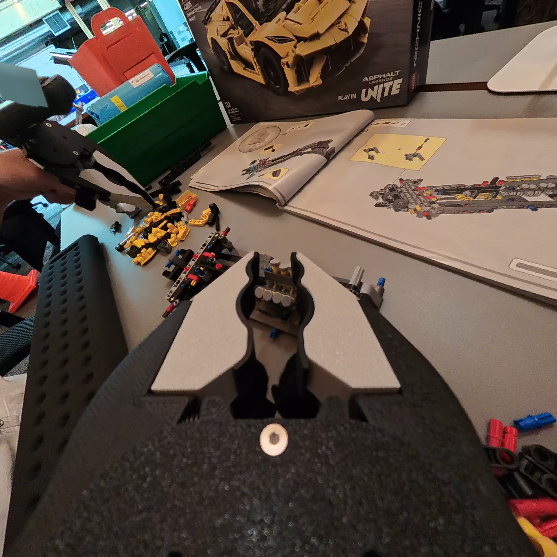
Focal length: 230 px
Question: what depth is pixel (335,54) at
Answer: 323 mm

Question: hey which is further back, pixel (333,91) or pixel (72,285)
Answer: pixel (333,91)

Question: Pixel (39,315) vs pixel (218,551): is the first one farther from the camera?
Answer: yes

